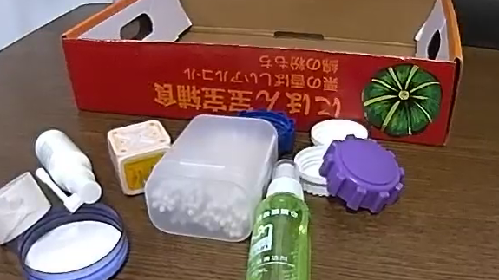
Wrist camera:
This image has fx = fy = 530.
| width across the frosted plastic container at (207,183) | 6.6 cm |
| the red cardboard box depth from viewpoint | 39.7 cm |
| camera-to-purple lid distance | 31.9 cm |
